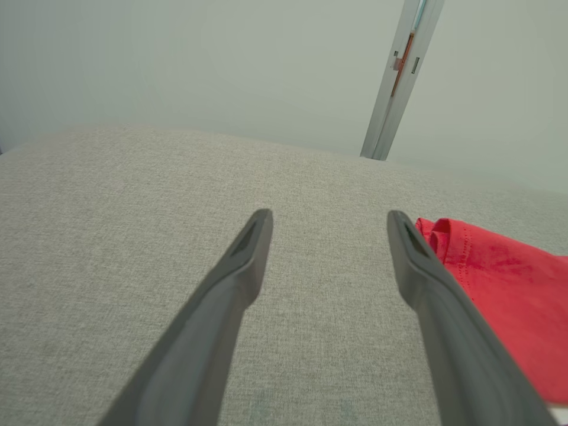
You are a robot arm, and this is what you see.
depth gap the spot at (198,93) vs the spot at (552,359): 53.2 cm
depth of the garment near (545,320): 18.1 cm
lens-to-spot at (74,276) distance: 21.3 cm
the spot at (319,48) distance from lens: 60.8 cm
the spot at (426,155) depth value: 72.6 cm
